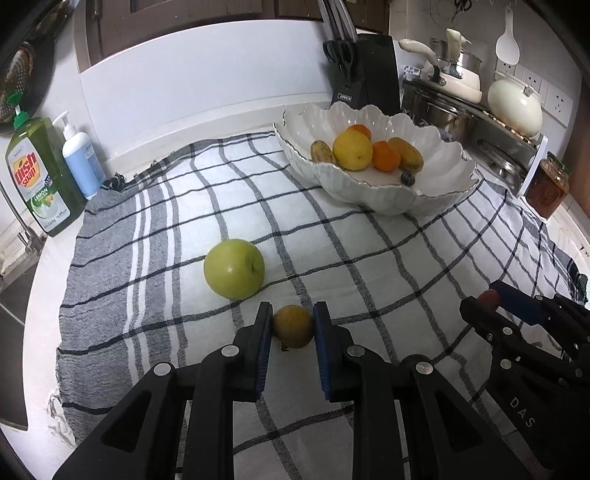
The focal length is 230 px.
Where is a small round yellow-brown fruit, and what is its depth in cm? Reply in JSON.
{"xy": [291, 322], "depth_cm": 10.8}
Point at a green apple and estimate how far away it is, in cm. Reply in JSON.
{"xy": [234, 264], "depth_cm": 15.9}
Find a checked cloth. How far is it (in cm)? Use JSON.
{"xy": [394, 279], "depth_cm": 19.5}
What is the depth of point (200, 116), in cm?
36.8
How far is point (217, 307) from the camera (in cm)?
18.0
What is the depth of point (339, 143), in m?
0.269
